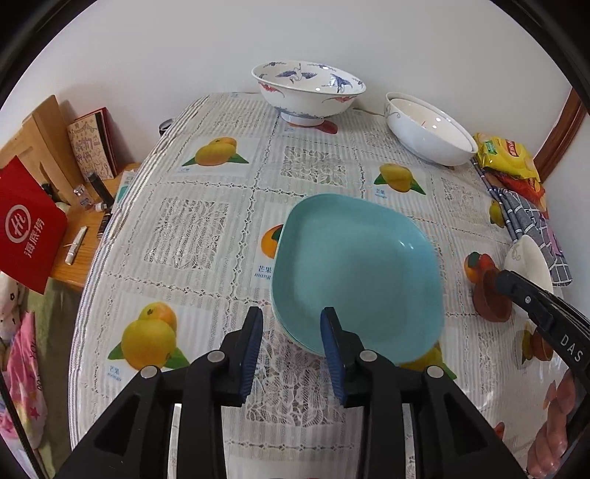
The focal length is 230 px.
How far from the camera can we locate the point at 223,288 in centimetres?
18.8

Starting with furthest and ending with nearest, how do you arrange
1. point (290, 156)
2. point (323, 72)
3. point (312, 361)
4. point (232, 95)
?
point (232, 95)
point (323, 72)
point (290, 156)
point (312, 361)

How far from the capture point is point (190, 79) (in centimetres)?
33.8

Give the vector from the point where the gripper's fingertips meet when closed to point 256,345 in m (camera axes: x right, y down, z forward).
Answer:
(-0.016, 0.005, -0.034)

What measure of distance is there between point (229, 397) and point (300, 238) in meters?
0.147

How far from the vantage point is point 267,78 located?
0.980 feet

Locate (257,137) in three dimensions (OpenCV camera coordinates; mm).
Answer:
(-49, -170, 292)

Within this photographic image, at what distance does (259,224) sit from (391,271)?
13.4 cm

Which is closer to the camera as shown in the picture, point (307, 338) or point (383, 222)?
point (307, 338)

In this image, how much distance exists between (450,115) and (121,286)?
0.679 metres

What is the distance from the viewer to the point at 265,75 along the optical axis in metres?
0.292

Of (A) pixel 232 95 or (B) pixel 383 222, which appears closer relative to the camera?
(B) pixel 383 222

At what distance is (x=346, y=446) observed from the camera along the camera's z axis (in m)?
0.132

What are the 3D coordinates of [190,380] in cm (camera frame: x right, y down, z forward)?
(-3.4, 4.2, 6.3)

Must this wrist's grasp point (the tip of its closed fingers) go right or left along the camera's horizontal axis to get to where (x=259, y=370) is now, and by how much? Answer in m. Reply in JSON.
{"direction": "left", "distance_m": 0.025}

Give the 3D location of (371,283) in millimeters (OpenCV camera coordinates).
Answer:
(70, 23, 187)

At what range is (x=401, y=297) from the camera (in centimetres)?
18.1

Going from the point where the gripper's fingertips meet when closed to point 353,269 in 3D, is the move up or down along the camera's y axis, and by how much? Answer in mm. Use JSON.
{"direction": "up", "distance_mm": 23}

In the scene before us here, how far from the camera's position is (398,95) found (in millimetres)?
330

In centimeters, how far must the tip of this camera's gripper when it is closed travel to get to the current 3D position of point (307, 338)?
2.3

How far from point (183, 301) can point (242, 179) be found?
150 mm

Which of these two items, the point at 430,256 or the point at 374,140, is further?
the point at 374,140

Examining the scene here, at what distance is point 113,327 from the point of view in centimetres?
15.5

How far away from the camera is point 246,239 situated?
0.698 feet

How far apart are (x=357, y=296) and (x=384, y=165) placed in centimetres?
20.7

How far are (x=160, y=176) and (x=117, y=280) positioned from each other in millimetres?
144

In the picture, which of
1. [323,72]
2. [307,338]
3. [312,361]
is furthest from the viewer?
[323,72]
